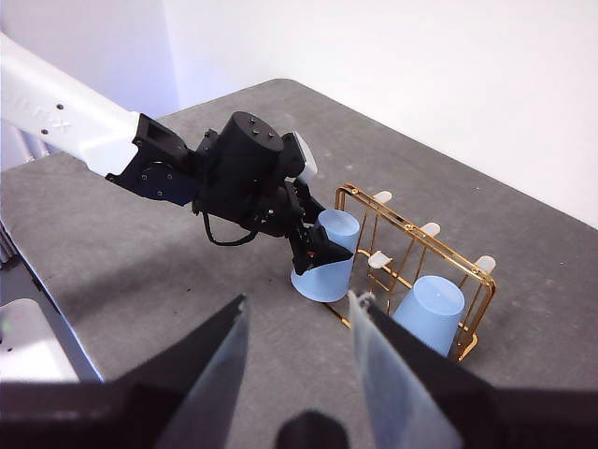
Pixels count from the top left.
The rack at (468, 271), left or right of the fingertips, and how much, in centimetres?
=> 17.5 to the right
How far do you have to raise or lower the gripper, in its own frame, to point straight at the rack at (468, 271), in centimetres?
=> 14.2 down
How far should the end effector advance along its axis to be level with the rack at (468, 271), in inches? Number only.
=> 11.9
